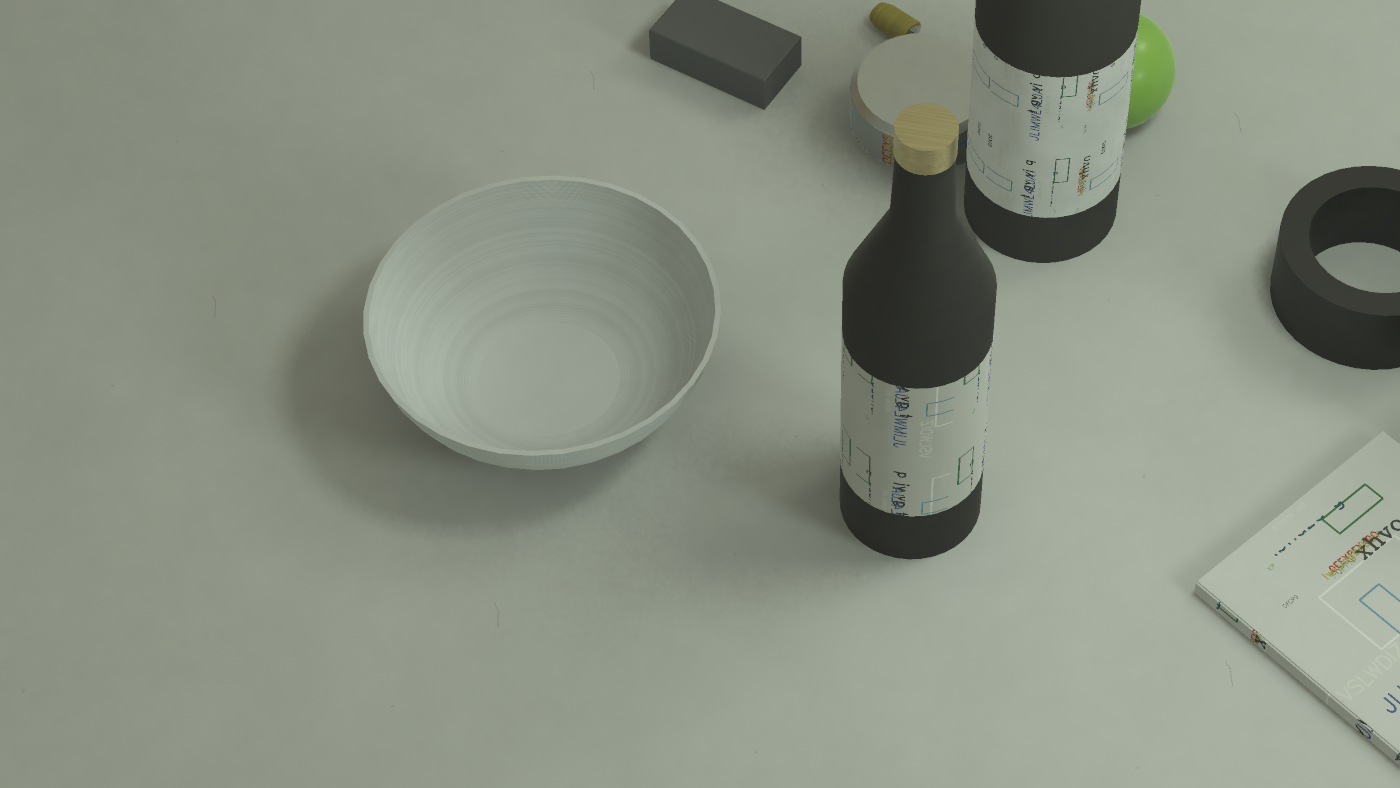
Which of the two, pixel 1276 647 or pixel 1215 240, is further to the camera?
pixel 1215 240

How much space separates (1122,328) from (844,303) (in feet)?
0.888

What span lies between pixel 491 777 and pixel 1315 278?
52.6 cm

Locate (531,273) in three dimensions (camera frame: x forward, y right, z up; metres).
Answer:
(1.810, -0.095, 0.068)

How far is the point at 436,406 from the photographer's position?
175.4 cm

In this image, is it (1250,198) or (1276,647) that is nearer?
(1276,647)

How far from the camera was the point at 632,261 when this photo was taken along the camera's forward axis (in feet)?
5.895

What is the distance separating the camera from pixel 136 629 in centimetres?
169.2

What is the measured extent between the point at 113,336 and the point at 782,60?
1.384ft

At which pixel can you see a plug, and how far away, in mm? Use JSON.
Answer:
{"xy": [894, 21], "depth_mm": 1923}

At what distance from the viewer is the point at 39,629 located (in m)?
1.693

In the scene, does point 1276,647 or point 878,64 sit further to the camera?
point 878,64

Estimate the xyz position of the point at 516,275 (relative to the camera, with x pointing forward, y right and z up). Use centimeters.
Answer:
(180.9, -10.4, 6.7)

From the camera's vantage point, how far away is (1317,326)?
5.786 ft

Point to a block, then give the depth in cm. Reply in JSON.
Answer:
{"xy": [726, 49], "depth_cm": 189.7}

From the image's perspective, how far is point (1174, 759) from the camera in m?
1.627

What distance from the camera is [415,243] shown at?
1774 millimetres

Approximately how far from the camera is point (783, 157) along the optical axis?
6.165 ft

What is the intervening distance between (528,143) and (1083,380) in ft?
1.190
